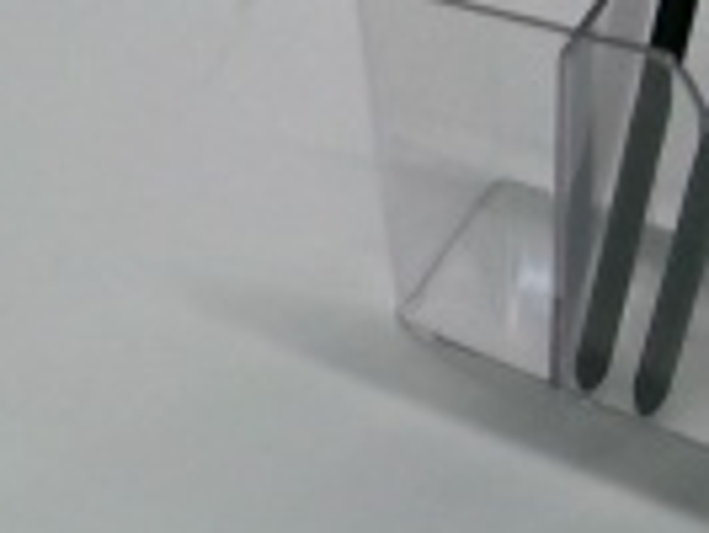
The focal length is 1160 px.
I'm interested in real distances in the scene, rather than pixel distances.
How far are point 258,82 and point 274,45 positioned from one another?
0.020 meters

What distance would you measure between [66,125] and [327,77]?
0.081 m

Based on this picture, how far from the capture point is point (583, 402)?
0.264 metres

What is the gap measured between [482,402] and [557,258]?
1.88 inches

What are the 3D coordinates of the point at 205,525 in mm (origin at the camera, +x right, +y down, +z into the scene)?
(-32, 54, 252)

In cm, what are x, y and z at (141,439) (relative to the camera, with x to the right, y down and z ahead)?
(-4.9, 3.9, 26.7)

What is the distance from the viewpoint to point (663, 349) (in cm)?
23.6

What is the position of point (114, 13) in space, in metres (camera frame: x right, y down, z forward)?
(-0.083, -0.087, 0.387)

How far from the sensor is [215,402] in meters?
0.273

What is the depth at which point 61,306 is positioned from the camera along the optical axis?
0.975 feet

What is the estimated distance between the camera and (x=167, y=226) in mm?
314

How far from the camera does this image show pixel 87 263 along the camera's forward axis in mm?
307

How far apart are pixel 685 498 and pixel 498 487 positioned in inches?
1.45

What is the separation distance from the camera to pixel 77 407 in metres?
0.275

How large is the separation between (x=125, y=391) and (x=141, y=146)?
8.9cm

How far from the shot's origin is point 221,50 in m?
0.365

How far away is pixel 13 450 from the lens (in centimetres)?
26.9
